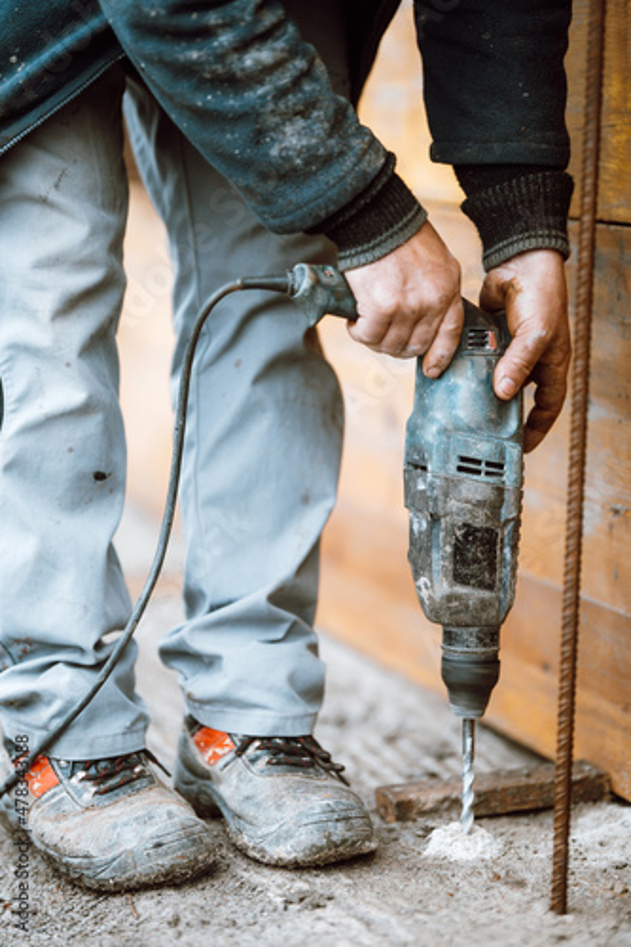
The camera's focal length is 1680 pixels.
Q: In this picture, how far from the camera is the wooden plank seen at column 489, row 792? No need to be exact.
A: 8 ft.
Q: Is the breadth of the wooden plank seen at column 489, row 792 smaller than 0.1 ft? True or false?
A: False.
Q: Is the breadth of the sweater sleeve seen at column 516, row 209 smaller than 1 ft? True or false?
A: True.
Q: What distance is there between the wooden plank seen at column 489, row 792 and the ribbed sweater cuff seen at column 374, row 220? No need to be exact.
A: 3 ft.
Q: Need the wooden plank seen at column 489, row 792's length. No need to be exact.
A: 1 ft.
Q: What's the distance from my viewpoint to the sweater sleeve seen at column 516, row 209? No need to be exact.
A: 7 ft.
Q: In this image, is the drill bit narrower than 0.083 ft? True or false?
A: True.
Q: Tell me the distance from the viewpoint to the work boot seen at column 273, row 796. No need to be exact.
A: 7 ft.
